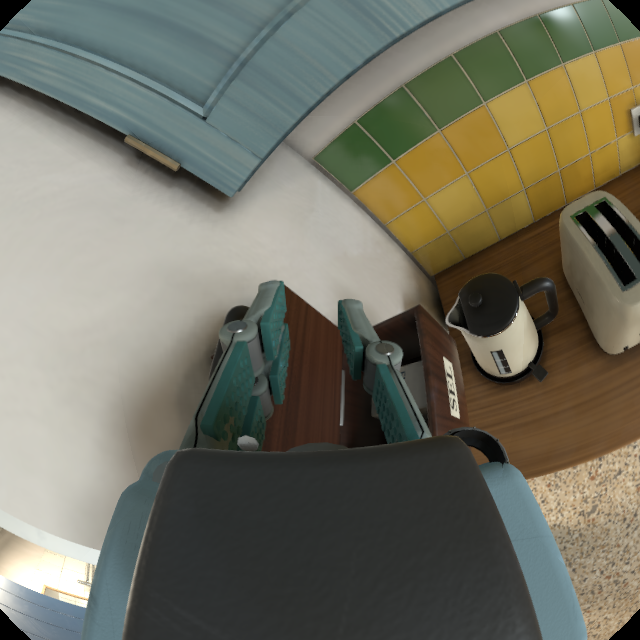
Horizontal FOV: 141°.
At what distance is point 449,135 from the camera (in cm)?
39.4

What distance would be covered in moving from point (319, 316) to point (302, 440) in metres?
0.125

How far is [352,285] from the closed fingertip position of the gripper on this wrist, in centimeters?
28.4

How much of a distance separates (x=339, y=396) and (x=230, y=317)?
13.2cm

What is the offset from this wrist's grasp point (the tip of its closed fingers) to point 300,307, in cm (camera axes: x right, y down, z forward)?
(-1.5, -1.8, 11.1)

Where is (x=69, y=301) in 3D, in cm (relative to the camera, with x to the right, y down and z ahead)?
(-18.2, -1.3, 12.6)

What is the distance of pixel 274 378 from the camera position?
0.108 m

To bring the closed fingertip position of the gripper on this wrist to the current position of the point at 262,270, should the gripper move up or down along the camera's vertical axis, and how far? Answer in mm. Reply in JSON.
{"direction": "up", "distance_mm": 61}

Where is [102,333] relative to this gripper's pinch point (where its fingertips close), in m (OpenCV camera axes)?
(-0.152, 0.004, 0.008)

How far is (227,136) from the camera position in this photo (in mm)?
177

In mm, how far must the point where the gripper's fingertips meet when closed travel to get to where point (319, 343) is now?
119

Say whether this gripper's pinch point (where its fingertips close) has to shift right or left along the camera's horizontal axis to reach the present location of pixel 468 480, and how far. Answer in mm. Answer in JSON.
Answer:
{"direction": "right", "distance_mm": 16}

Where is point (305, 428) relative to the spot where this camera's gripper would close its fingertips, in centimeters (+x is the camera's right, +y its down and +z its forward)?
(-0.8, 8.2, 6.4)

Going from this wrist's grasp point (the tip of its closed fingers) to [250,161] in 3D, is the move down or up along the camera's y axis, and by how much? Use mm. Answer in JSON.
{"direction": "up", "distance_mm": 149}

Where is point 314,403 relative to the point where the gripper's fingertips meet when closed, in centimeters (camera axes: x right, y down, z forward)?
(-0.1, 6.6, 8.3)

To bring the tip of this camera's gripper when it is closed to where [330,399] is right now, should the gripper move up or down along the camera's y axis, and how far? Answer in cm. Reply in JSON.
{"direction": "down", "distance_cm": 6.9}

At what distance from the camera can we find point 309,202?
1.369 feet

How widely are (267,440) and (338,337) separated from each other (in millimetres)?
146

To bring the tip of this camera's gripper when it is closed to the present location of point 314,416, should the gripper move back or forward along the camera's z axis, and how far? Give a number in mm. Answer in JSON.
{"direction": "forward", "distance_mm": 78}

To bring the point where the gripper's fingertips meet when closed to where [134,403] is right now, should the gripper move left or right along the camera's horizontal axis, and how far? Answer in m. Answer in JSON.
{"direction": "left", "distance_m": 0.125}
